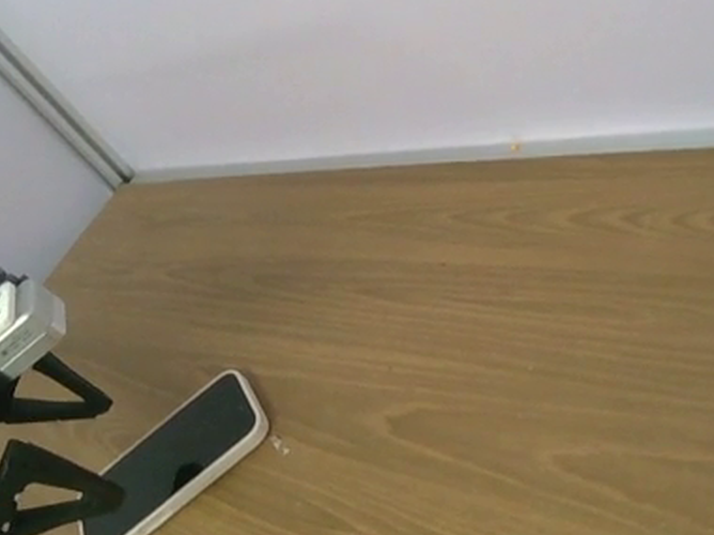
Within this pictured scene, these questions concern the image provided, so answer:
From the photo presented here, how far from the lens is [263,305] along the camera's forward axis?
0.584 m

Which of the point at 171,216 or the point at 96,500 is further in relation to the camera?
the point at 171,216

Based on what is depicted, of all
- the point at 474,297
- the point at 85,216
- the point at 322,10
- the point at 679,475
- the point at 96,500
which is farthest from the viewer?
the point at 85,216

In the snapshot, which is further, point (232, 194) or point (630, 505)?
point (232, 194)

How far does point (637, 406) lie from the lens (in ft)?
1.188

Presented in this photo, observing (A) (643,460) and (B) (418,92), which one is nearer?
(A) (643,460)

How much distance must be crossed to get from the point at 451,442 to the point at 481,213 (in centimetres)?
18.5

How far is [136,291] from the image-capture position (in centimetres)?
70.5

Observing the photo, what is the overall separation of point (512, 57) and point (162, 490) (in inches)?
15.00

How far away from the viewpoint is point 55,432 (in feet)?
2.019

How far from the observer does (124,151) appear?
2.968ft

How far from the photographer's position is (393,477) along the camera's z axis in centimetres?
40.9

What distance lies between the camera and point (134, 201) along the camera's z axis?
0.845 metres

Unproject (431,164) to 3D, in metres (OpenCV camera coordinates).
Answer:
(0.060, -0.082, 0.597)

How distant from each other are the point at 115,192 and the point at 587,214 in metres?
0.657

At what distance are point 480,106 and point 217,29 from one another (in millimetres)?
241

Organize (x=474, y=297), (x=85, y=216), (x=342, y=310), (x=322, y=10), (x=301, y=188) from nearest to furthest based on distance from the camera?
(x=474, y=297), (x=342, y=310), (x=322, y=10), (x=301, y=188), (x=85, y=216)

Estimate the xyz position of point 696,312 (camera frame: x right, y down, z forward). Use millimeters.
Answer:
(179, 24, 382)

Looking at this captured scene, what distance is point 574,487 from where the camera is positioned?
350 mm

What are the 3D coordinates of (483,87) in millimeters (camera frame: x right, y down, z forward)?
(94, -133, 555)

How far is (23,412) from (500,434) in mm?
301

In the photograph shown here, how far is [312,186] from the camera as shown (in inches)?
26.29

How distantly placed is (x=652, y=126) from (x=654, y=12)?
8.7cm
